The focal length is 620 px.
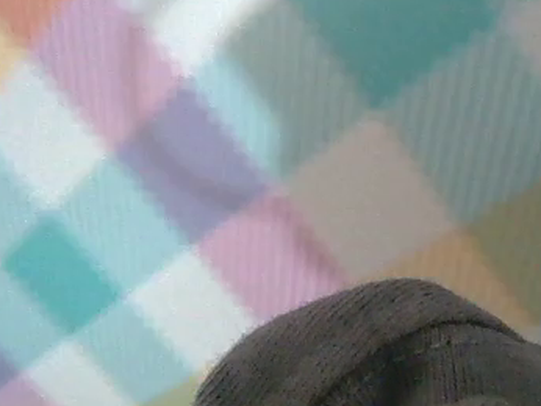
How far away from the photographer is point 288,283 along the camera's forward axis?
1.453 feet

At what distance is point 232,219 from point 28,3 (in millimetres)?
194

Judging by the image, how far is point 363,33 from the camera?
1.161ft

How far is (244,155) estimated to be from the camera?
0.415m

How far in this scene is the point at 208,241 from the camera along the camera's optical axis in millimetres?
455

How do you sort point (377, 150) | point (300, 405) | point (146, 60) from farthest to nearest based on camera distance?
point (146, 60) > point (377, 150) > point (300, 405)

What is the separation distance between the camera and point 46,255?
52.4cm

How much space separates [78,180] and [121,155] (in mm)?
47

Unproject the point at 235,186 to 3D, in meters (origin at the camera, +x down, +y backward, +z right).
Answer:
(-0.011, -0.427, -0.023)

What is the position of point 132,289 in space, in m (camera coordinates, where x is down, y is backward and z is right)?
(0.071, -0.503, -0.110)

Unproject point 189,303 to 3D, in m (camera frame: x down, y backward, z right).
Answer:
(0.080, -0.487, -0.062)

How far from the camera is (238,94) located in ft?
1.310

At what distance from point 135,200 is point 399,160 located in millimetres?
201

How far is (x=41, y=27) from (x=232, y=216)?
0.178 metres

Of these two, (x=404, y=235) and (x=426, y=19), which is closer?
(x=426, y=19)

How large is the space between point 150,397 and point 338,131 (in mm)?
312

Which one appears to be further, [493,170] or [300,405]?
[493,170]

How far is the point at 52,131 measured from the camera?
46.9 centimetres

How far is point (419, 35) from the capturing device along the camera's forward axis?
0.342m

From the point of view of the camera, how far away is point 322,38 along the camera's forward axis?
36.4 centimetres

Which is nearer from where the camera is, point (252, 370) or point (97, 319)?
point (252, 370)

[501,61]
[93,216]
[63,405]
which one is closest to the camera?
[501,61]

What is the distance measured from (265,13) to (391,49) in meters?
0.078
